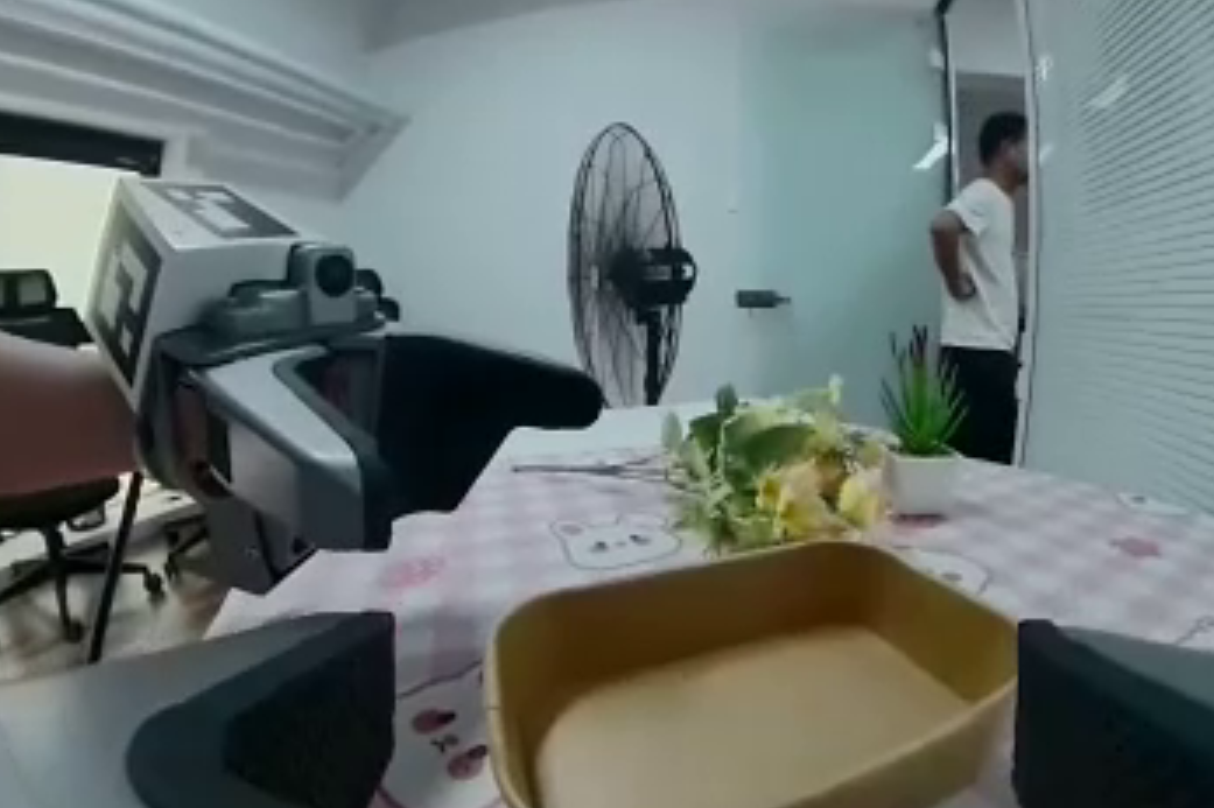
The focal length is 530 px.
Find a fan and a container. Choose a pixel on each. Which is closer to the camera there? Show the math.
Fan: at (631, 274), depth ≈ 138.5 cm
Container: at (701, 732), depth ≈ 16.9 cm
Depths: 16.9 < 138.5
Closer: container
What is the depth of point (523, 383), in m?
0.22
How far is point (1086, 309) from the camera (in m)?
0.99
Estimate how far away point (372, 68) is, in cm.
265.4
